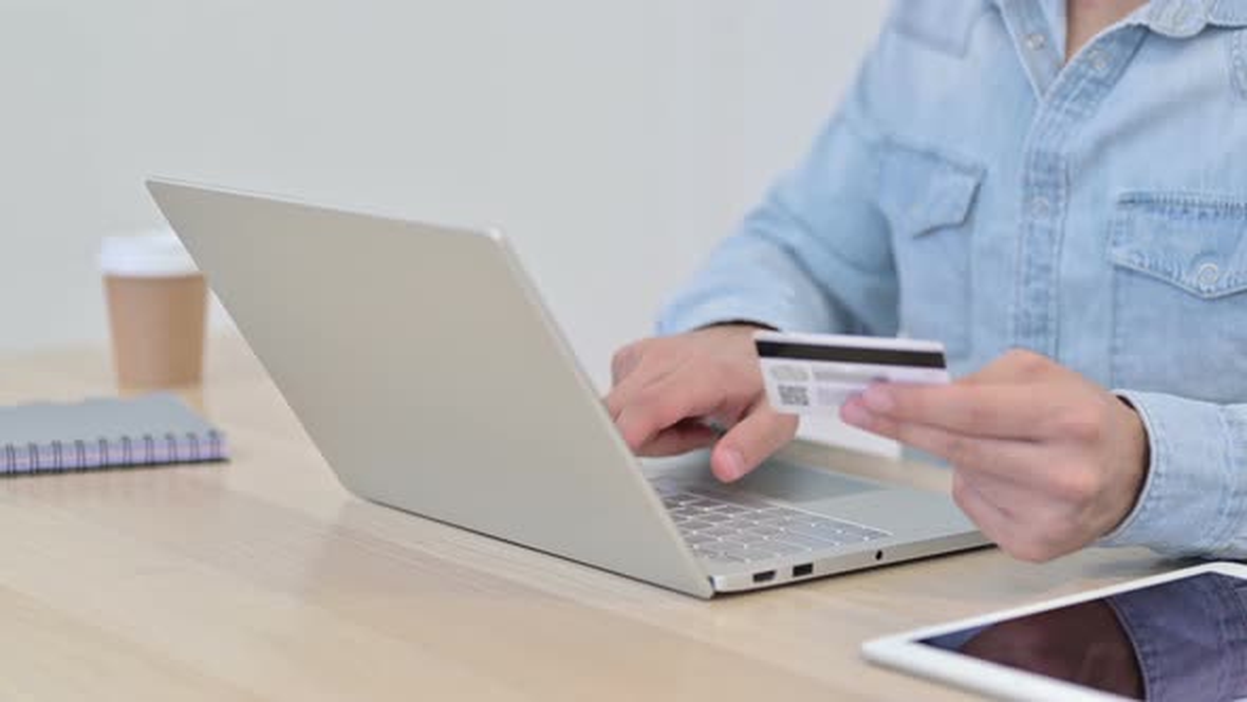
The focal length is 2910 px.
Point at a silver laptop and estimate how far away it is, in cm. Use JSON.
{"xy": [510, 409], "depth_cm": 137.3}
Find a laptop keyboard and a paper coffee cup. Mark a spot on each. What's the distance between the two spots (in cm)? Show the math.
Laptop keyboard: pixel (753, 525), depth ≈ 146.2 cm
Paper coffee cup: pixel (155, 309), depth ≈ 193.7 cm
Difference in the image plane ≈ 39.4 cm
Depth difference = 193.7 − 146.2 = 47.5 cm
Straight-line distance = √(difference in the image plane² + depth difference²) = √(39.4² + 47.5²) = 61.7 cm
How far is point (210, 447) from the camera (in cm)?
167.0
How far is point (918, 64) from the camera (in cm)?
185.1
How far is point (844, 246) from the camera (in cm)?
190.3
